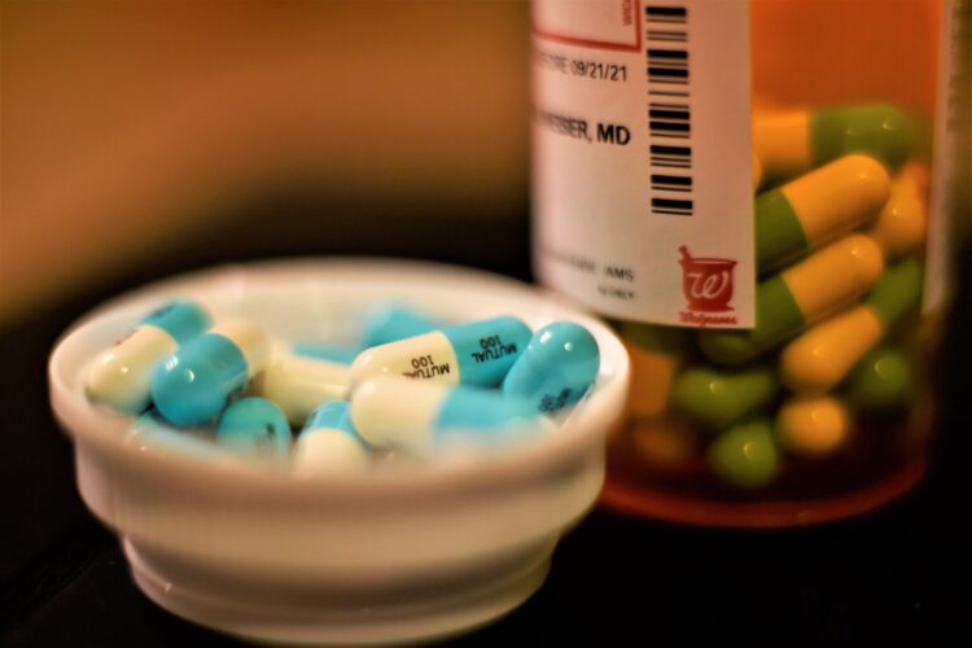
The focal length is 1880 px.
### Measure the width of the pill capsule seen at (800,298) from the image.
5 mm

### Measure the width of the blue and white capsule seen at (437,415) from the image.
5 mm

### Need the pill capsule seen at (800,298)'s length.
(A) 32 mm
(B) 18 mm
B

### Compute the real length of the blue and white capsule seen at (437,415).
16 mm

### Range to the light blue capsule half seen at (484,416)?
(A) 153 mm
(B) 71 mm
A

